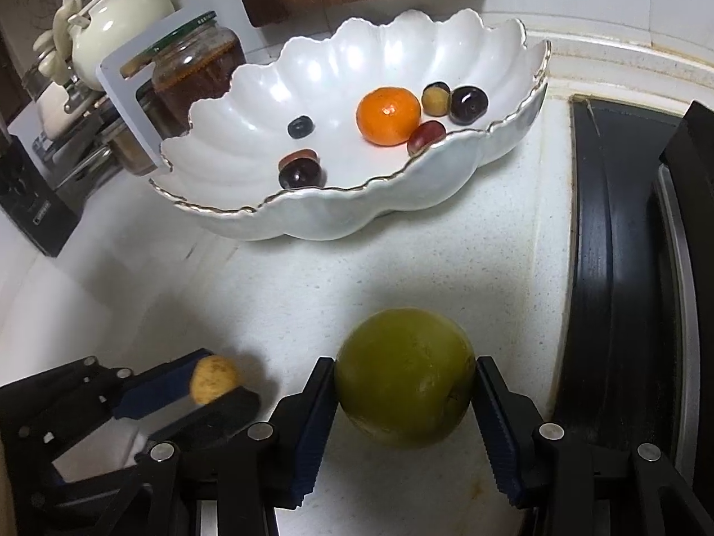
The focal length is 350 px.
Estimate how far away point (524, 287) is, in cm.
15.9
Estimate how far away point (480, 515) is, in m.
0.105
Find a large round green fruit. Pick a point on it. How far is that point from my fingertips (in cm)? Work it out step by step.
Where the fingertips would meet: at (406, 367), depth: about 12.9 cm
Large round green fruit: at (404, 375), depth: about 9.7 cm
Ahead = object depth - fingertip depth = 9.7 - 12.9 = -3.2 cm
Right of the fingertips: about -0.1 cm
Down from the fingertips: about -0.7 cm
Straight-line distance = sqrt(ahead^2 + right^2 + down^2) = sqrt((-3.2)^2 + (-0.1)^2 + (-0.7)^2) = 3.3 cm
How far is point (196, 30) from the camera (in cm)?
22.5
